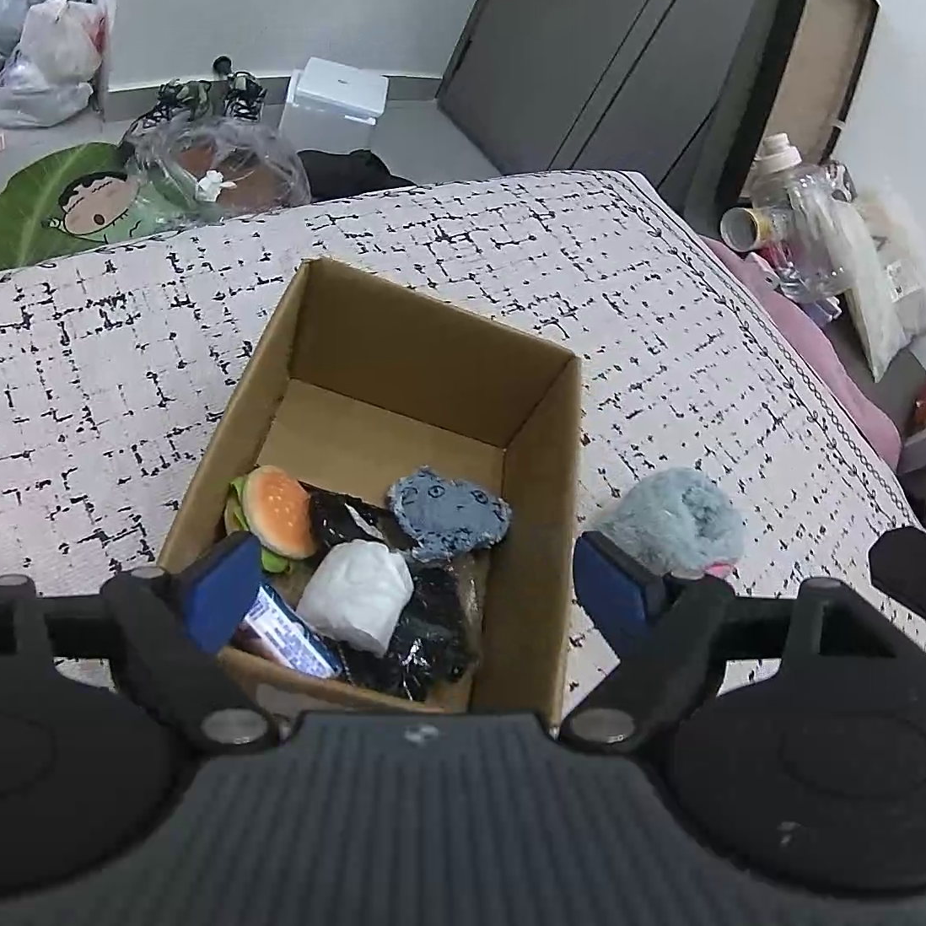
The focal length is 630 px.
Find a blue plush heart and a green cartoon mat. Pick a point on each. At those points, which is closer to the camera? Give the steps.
Blue plush heart: at (448, 511), depth ≈ 31.5 cm
Green cartoon mat: at (64, 210), depth ≈ 94.1 cm
Depths: 31.5 < 94.1
Answer: blue plush heart
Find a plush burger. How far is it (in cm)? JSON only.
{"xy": [279, 509], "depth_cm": 27.2}
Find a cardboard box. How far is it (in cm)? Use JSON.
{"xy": [545, 471], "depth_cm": 30.5}
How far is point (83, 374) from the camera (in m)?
0.320
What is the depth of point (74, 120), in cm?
108.0
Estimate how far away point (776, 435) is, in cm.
48.5
